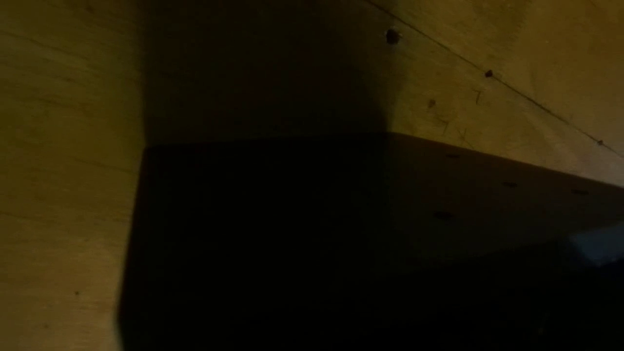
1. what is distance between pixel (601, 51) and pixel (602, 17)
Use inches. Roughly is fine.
1 in
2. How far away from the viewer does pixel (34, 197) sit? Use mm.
150 mm
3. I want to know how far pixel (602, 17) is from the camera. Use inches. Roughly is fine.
10 in
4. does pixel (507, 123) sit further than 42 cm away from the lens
no
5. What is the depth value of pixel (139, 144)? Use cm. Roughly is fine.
16 cm
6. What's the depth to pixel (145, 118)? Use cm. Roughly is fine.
16 cm
